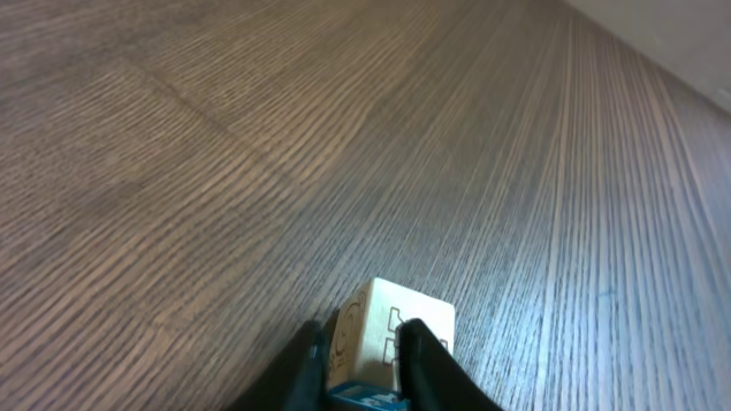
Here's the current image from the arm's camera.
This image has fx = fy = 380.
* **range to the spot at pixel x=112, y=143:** 5.5 inches
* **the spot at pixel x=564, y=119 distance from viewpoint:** 11.5 inches
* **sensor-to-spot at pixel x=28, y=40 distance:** 5.9 inches
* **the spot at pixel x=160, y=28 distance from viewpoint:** 7.1 inches
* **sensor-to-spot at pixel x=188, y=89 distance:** 6.5 inches
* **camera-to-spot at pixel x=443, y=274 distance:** 6.4 inches
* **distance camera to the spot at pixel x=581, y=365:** 6.5 inches
